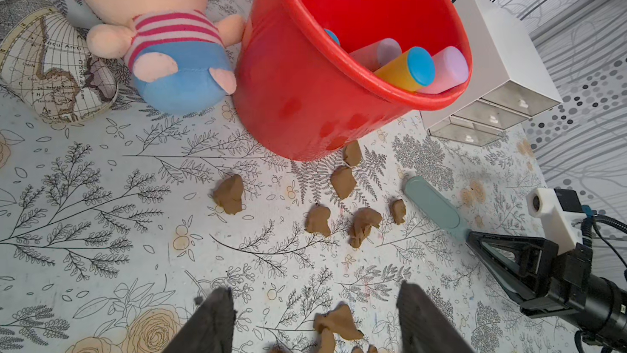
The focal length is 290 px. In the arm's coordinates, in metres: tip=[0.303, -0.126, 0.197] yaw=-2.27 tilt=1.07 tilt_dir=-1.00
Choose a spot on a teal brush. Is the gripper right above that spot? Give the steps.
Teal brush: pixel (433, 208)
Going straight down, the gripper lands at: (201, 306)
Error right in the image ≈ 0.305 m
Error up in the image ≈ 0.121 m
Image right, in the arm's axes = (cos(yaw), sin(yaw)) = (cos(-2.27), sin(-2.27)) = (-0.644, -0.765)
Image up, in the arm's axes = (-sin(yaw), cos(yaw)) = (0.765, -0.644)
Move = error right * image right + error up * image up = 0.305 * (-0.644, -0.765) + 0.121 * (0.765, -0.644) = (-0.104, -0.311) m
Goal = tip + move = (0.303, -0.126) + (-0.104, -0.311) = (0.199, -0.437) m
Distance to move = sqrt((-0.104)^2 + (-0.311)^2) = 0.328 m
Lined up (within 0.02 m)? 0.328 >= 0.02, so no
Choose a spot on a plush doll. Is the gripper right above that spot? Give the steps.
Plush doll: pixel (164, 24)
Going straight down, the gripper lands at: (201, 306)
Error right in the image ≈ -0.081 m
Error up in the image ≈ 0.193 m
Image right, in the arm's axes = (cos(yaw), sin(yaw)) = (cos(-2.27), sin(-2.27)) = (-0.644, -0.765)
Image up, in the arm's axes = (-sin(yaw), cos(yaw)) = (0.765, -0.644)
Move = error right * image right + error up * image up = -0.081 * (-0.644, -0.765) + 0.193 * (0.765, -0.644) = (0.200, -0.062) m
Goal = tip + move = (0.303, -0.126) + (0.200, -0.062) = (0.503, -0.188) m
Distance to move = sqrt(0.200^2 + (-0.062)^2) = 0.209 m
Lined up (within 0.02 m)? 0.209 >= 0.02, so no
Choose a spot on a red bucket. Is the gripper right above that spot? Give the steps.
Red bucket: pixel (296, 91)
Going straight down, the gripper lands at: (201, 306)
Error right in the image ≈ 0.021 m
Error up in the image ≈ 0.133 m
Image right, in the arm's axes = (cos(yaw), sin(yaw)) = (cos(-2.27), sin(-2.27)) = (-0.644, -0.765)
Image up, in the arm's axes = (-sin(yaw), cos(yaw)) = (0.765, -0.644)
Move = error right * image right + error up * image up = 0.021 * (-0.644, -0.765) + 0.133 * (0.765, -0.644) = (0.088, -0.102) m
Goal = tip + move = (0.303, -0.126) + (0.088, -0.102) = (0.391, -0.228) m
Distance to move = sqrt(0.088^2 + (-0.102)^2) = 0.135 m
Lined up (within 0.02 m)? 0.135 >= 0.02, so no
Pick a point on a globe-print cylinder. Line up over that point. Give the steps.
Globe-print cylinder: pixel (18, 32)
Going straight down, the gripper lands at: (201, 306)
Error right in the image ≈ -0.175 m
Error up in the image ≈ 0.169 m
Image right, in the arm's axes = (cos(yaw), sin(yaw)) = (cos(-2.27), sin(-2.27)) = (-0.644, -0.765)
Image up, in the arm's axes = (-sin(yaw), cos(yaw)) = (0.765, -0.644)
Move = error right * image right + error up * image up = -0.175 * (-0.644, -0.765) + 0.169 * (0.765, -0.644) = (0.242, 0.025) m
Goal = tip + move = (0.303, -0.126) + (0.242, 0.025) = (0.545, -0.101) m
Distance to move = sqrt(0.242^2 + 0.025^2) = 0.243 m
Lined up before moving (within 0.02 m)? 0.243 >= 0.02, so no
